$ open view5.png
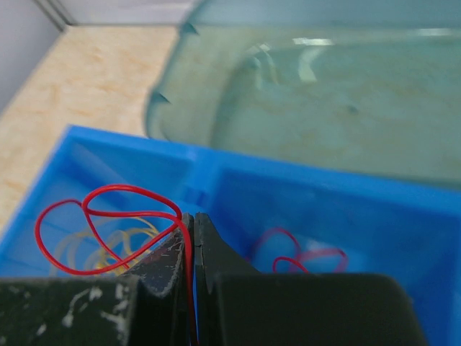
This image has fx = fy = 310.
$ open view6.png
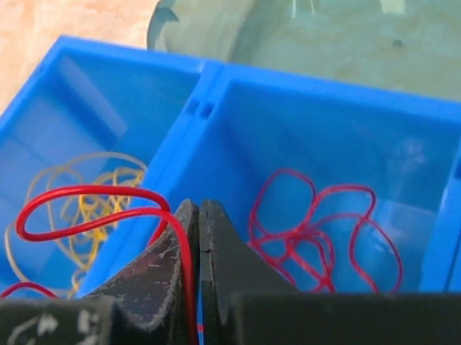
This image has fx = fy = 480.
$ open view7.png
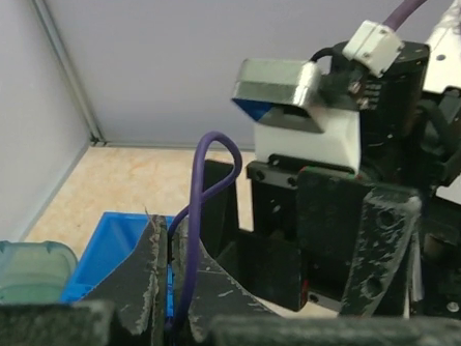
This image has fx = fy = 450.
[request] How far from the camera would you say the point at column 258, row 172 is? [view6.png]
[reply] It's about 357 mm away.
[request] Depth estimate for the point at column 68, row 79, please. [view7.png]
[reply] Looks like 1019 mm.
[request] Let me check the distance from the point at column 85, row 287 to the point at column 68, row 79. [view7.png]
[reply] I'd say 575 mm.
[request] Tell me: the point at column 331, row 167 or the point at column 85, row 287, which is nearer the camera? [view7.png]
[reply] The point at column 331, row 167 is nearer.
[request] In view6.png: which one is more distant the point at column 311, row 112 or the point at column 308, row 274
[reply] I'd go with the point at column 308, row 274.
